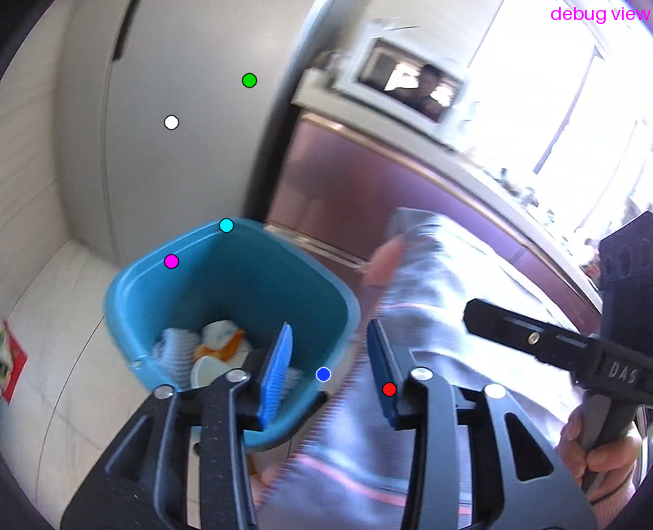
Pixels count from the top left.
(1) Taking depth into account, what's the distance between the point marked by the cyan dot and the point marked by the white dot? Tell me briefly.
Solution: Close to 39.0 cm.
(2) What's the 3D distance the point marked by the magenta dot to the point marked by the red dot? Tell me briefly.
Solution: Roughly 23.4 cm in a straight line.
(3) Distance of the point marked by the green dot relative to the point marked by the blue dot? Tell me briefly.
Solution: Straight line: 48.1 cm.
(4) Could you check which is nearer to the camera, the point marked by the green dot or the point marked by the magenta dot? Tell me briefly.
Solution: The point marked by the magenta dot is closer to the camera.
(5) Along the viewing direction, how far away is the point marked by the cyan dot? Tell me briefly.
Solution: It's 26.1 cm away.
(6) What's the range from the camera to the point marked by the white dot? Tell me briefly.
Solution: Maybe 41.0 cm.
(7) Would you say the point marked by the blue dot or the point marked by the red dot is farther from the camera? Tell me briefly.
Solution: The point marked by the blue dot lies farther out.
